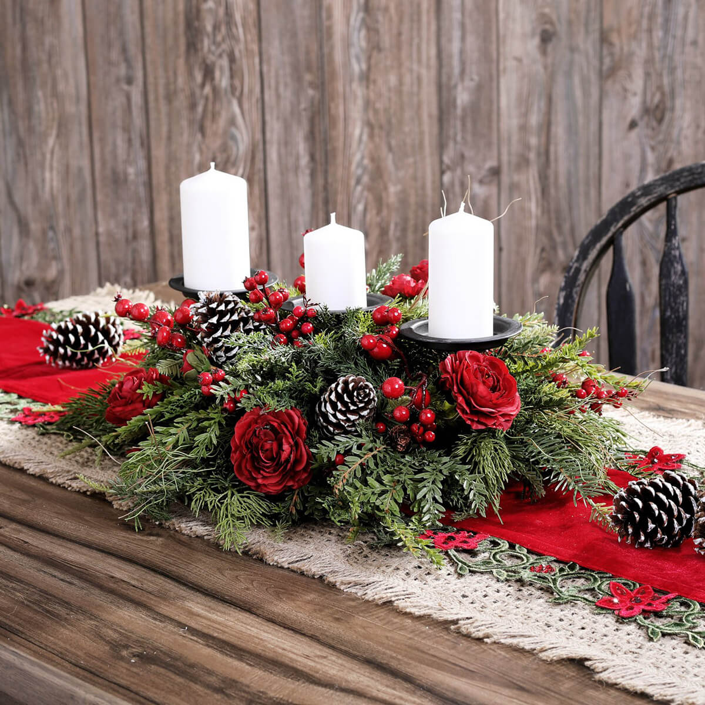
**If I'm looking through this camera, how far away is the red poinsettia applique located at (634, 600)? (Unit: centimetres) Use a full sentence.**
The camera sees the red poinsettia applique located at (634, 600) at a depth of 127.3 centimetres.

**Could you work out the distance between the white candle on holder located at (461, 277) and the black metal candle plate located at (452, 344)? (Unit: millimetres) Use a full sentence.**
The distance of the white candle on holder located at (461, 277) from the black metal candle plate located at (452, 344) is about 72 millimetres.

